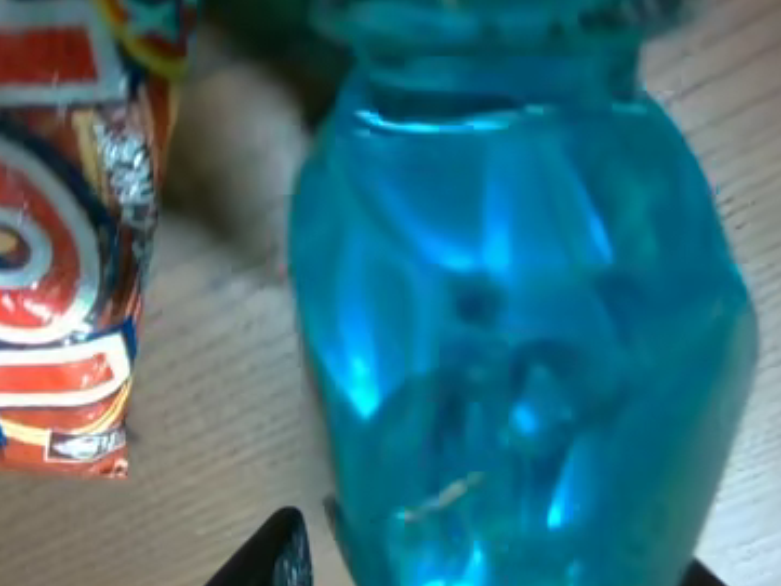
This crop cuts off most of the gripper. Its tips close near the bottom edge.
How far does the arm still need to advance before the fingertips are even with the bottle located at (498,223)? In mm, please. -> roughly 12 mm
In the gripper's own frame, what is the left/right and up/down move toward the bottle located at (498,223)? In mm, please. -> right 8 mm, up 44 mm
